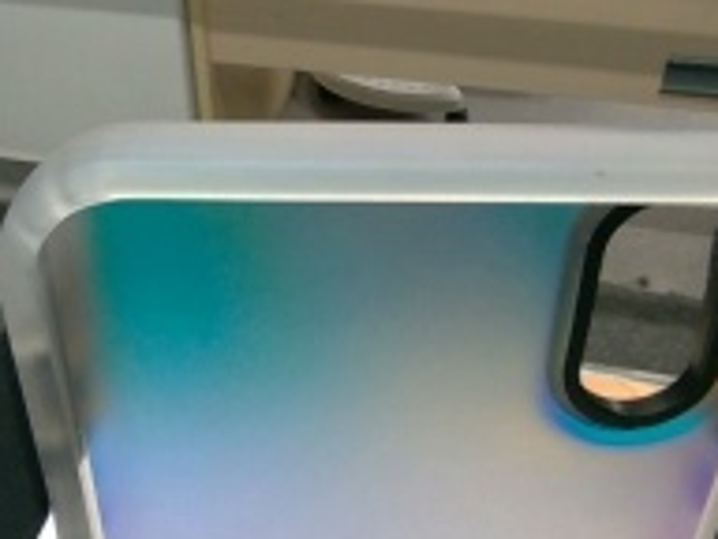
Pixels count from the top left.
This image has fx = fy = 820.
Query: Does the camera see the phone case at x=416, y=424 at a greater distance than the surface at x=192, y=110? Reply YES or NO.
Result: NO
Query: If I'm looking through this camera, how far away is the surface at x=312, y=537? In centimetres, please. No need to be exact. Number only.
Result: 8
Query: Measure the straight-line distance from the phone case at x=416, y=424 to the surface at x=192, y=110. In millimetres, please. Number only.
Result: 1493
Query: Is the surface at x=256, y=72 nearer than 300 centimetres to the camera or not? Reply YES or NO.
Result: YES
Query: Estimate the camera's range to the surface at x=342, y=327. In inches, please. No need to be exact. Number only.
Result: 3
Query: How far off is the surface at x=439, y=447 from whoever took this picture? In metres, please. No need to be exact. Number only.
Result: 0.08
